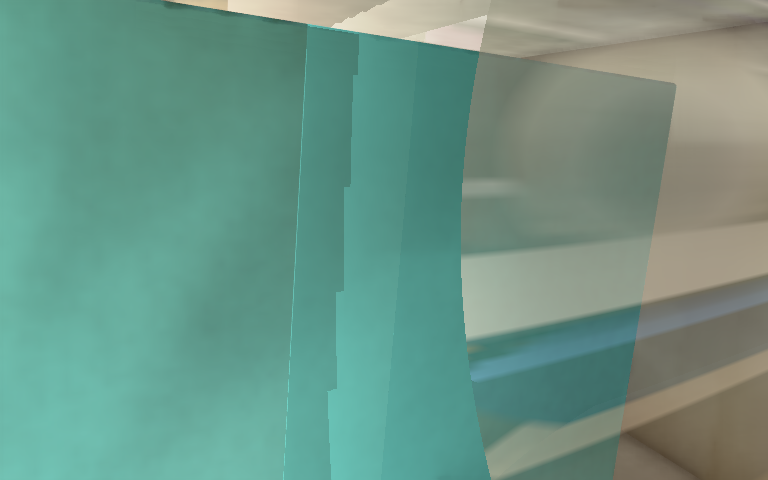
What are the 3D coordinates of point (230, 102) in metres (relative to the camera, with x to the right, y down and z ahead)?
(-0.048, -0.043, 0.179)

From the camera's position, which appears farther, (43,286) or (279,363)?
(279,363)

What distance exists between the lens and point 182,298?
18.5 cm

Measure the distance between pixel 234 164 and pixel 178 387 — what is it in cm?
7.5

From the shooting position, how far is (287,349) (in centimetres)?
20.3

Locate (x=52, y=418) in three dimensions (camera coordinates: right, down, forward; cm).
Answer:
(-10.1, 5.4, 17.5)

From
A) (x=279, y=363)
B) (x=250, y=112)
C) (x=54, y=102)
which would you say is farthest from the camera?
(x=279, y=363)

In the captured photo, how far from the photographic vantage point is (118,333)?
0.586 ft

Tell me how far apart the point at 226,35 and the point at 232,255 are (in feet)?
0.224

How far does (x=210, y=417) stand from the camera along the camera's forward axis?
0.196 metres

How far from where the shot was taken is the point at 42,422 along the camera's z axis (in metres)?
0.175

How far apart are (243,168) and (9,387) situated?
0.094 metres

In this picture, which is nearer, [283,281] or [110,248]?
[110,248]

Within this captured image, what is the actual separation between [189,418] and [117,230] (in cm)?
6.7

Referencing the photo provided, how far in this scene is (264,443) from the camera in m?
0.206

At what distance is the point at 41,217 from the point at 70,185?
0.039 feet

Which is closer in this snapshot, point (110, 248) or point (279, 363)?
point (110, 248)

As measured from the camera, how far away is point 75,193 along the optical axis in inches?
6.55

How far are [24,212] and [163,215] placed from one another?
1.44 inches

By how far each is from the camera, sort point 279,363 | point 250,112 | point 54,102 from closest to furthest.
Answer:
point 54,102 < point 250,112 < point 279,363

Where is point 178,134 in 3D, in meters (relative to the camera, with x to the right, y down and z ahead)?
(-0.062, -0.032, 0.175)

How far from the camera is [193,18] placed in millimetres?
170

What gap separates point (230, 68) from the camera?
0.177 m
